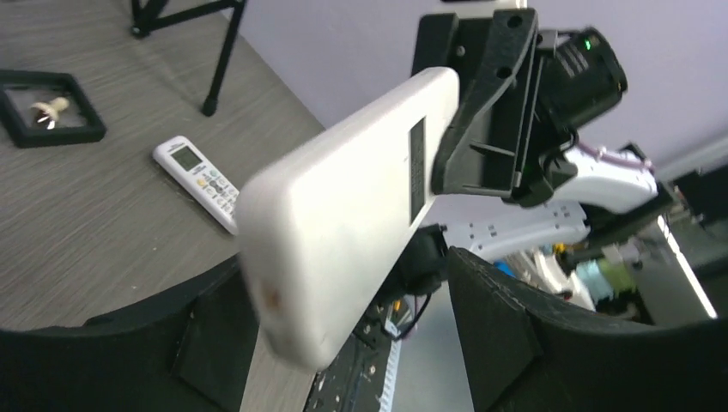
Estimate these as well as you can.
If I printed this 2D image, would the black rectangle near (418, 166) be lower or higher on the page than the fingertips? Higher.
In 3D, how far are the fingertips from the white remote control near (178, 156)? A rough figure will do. 35 cm.
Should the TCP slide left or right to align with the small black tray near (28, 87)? Left.
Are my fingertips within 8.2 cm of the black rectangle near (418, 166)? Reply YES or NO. YES.
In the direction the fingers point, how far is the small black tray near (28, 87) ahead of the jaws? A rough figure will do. 22 cm.
